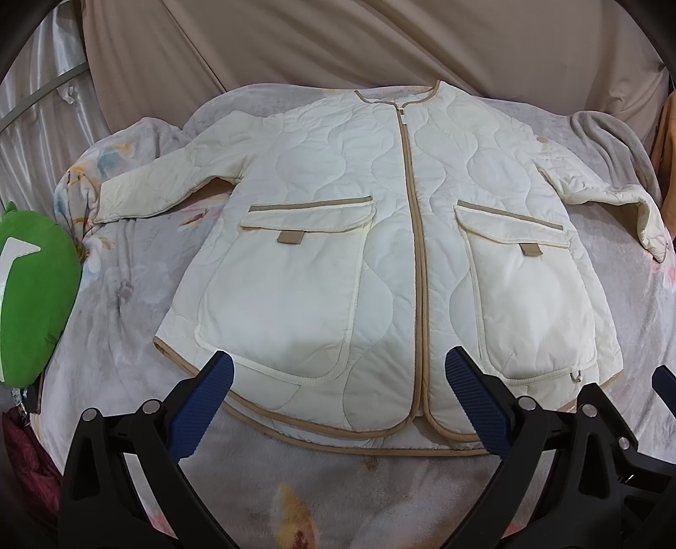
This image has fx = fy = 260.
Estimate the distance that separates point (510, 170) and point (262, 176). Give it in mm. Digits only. 379
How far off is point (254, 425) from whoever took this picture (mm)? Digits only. 194
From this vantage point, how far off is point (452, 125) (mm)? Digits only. 360
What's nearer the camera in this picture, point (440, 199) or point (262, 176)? point (440, 199)
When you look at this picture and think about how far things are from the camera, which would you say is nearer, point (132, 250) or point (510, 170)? point (510, 170)
